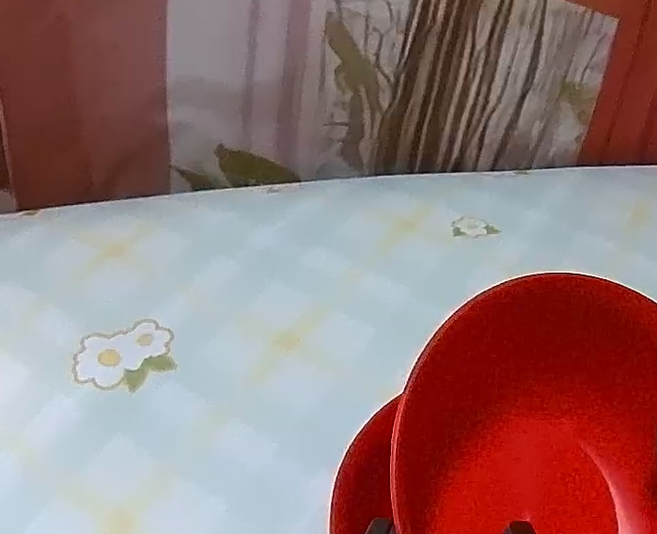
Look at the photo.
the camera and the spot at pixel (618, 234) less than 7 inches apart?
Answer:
No.
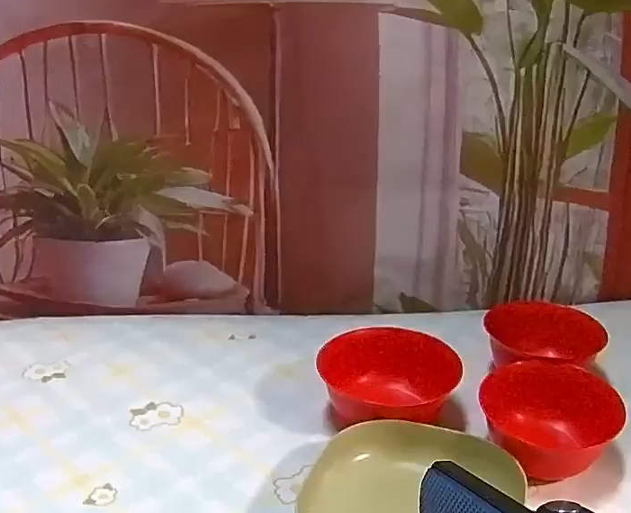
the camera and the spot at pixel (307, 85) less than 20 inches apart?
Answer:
No.
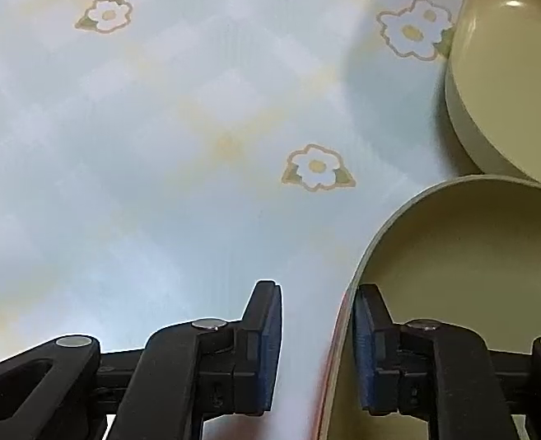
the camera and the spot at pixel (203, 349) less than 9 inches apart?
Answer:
Yes.
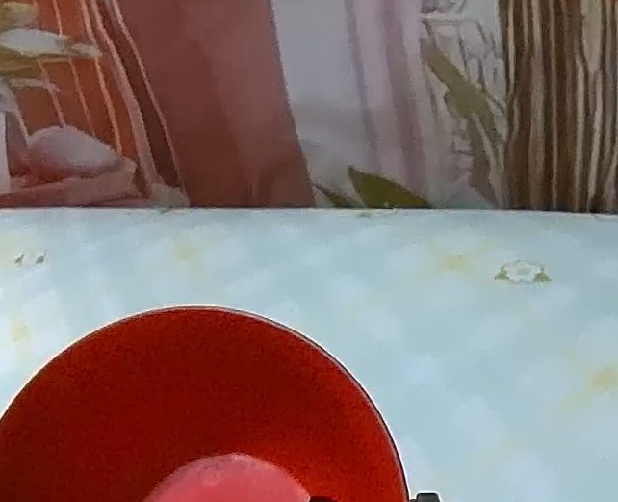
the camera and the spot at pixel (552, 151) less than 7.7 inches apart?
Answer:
No.
